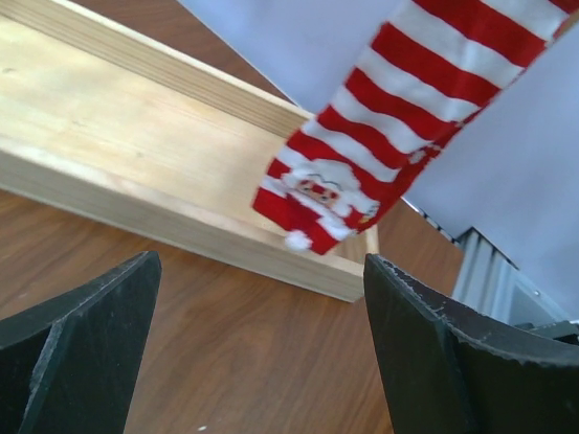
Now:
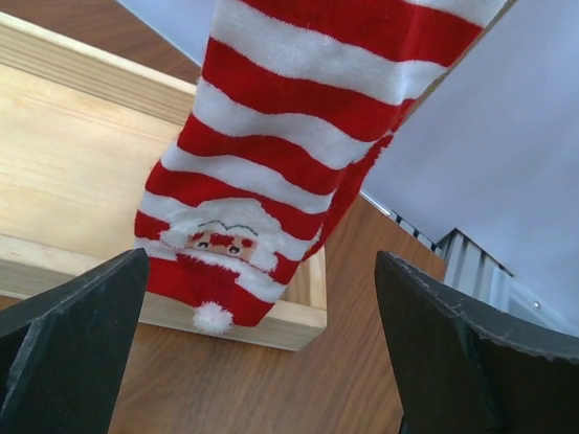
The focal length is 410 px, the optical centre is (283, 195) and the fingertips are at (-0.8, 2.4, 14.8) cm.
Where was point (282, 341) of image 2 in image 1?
[342, 292]
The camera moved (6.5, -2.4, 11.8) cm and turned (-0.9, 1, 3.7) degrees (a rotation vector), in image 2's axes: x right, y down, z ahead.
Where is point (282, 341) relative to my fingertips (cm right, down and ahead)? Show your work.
Same point in image 1: (342, 292)
Lens distortion: small
Without the rotation = (342, 292) rotated by (0.9, -1, -3.7) degrees = (340, 281)
Shift in y = 281 - 341 = -60 px
Pixels from centre = 281 - 195 = 86 px
Depth = (focal length * move down - pixels from centre * move ahead) / shift = (410 * (-2.4) - 86 * 11.8) / (-60) = (-984 - 1014.8) / (-60) = -1998.8 / (-60) = 33.3 cm
Right of the camera = (x - centre x) * depth / focal length = (282 - 283) * 33.3 / 410 = -0.1 cm
Down from the camera = (y - centre y) * depth / focal length = (341 - 195) * 33.3 / 410 = 11.9 cm
Offset = (right, down, depth) - fingertips = (-0.1, 11.9, 33.3) - (-0.8, 2.4, 14.8) = (0.7, 9.5, 18.5) cm
Would the fingertips close on that exact spot? no
